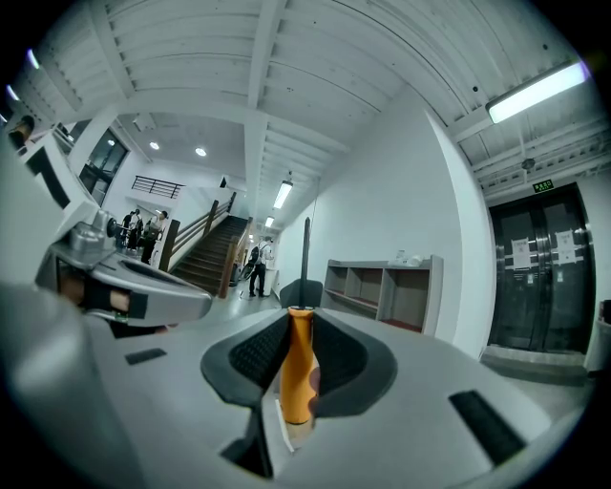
Q: Please tell me the depth of the staircase at (206, 253) as seen from the camera.
A) 0.36 m B) 0.76 m C) 1.60 m D) 3.37 m
A: D)
Q: Which is further into the scene, pixel (269, 302) or the screwdriver at (298, 365)?
A) pixel (269, 302) B) the screwdriver at (298, 365)
A: A)
Q: Give the 3D distance separating pixel (270, 290) and pixel (271, 282).
A) 0.24 m B) 0.37 m
A: A)
Q: is pixel (181, 240) more distant from the lens than pixel (388, 290)
A) No B) Yes
A: B)
Q: How far away from the viewer does pixel (202, 179) sit?
A) 4.73 m B) 2.79 m
A: A)
Q: Which one is closer to the lens, pixel (250, 173) or pixel (270, 290), in this image?
A) pixel (250, 173) B) pixel (270, 290)
A: A)
